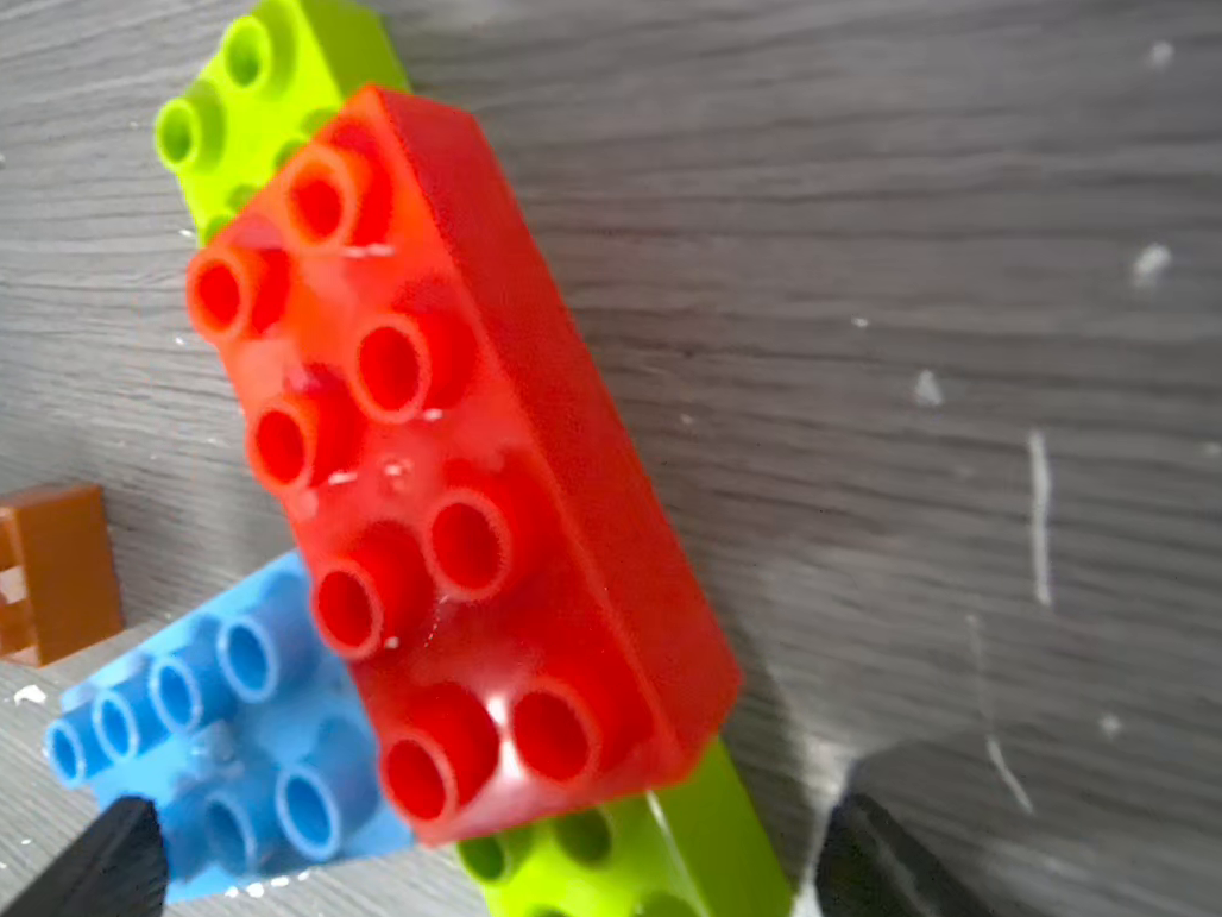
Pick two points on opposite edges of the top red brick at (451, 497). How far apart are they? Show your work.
Actual size ~ 6.9 cm
Endpoints: (291, 160), (597, 802)
Size in pixels = sqrt((597 - 291)**2 + (802 - 160)**2) = 711 px
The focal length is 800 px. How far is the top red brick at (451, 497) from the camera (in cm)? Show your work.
Depth = focal length * actual size / size in pixels = 800 * 6.9 / 711 = 7.8 cm
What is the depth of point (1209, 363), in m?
0.074
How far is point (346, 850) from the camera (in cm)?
9.6
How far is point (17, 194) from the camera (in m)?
0.183
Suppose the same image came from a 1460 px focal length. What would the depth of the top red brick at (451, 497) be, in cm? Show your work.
Depth = focal length * actual size / size in pixels = 1460 * 6.9 / 711 = 14.2 cm
